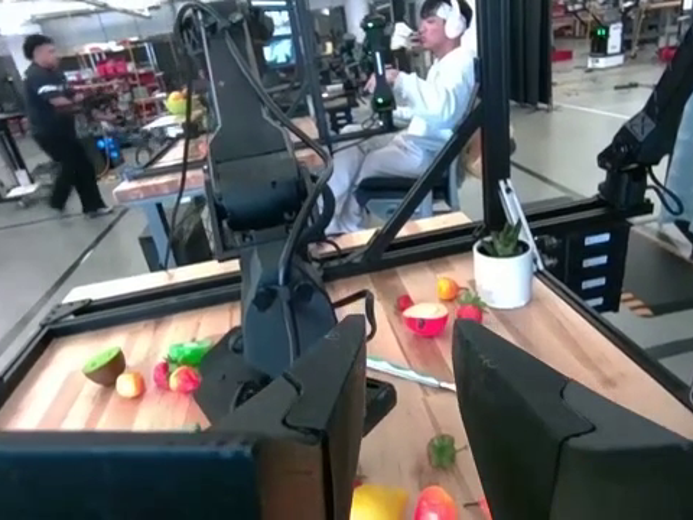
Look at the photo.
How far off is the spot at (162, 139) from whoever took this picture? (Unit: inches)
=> 93.0 inches.
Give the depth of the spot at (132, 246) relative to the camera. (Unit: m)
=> 3.666 meters.
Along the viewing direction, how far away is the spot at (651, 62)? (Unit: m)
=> 5.000 meters.
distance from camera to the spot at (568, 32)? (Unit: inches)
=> 194.2 inches.
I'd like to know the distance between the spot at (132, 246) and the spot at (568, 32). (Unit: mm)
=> 4848 millimeters.
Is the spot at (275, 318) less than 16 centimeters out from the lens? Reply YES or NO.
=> NO.
